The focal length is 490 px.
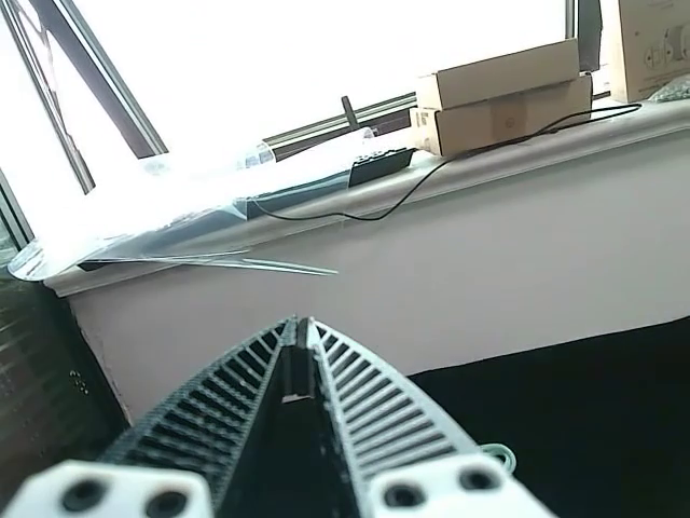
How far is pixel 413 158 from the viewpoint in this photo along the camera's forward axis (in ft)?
1.98

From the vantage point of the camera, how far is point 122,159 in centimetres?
90.7

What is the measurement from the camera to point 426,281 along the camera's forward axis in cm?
59.7

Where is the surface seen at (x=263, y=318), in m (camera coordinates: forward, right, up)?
(0.644, -0.107, -0.073)

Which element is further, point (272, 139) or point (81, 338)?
point (272, 139)

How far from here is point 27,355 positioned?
62.0 cm

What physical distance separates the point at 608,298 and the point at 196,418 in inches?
23.46

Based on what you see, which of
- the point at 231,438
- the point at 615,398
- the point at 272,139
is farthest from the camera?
the point at 272,139

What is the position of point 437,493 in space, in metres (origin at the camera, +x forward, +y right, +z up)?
(0.074, 0.014, -0.035)

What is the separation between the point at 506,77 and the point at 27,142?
626 mm

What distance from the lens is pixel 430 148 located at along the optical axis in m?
0.61

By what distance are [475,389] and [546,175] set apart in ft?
0.87

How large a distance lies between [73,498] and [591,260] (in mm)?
595

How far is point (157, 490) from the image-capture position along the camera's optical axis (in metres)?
0.07

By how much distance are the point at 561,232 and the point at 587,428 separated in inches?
8.34

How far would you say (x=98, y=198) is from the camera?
2.355 ft

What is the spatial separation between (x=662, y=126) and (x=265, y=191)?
435 millimetres

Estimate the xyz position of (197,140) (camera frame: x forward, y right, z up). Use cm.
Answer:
(98.8, -29.6, 24.9)

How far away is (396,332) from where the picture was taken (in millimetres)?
631

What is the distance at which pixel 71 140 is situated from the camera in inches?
29.76

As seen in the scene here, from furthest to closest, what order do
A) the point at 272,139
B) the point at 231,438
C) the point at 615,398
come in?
the point at 272,139, the point at 615,398, the point at 231,438

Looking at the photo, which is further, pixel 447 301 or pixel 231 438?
pixel 447 301

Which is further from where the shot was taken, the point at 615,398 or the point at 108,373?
the point at 108,373
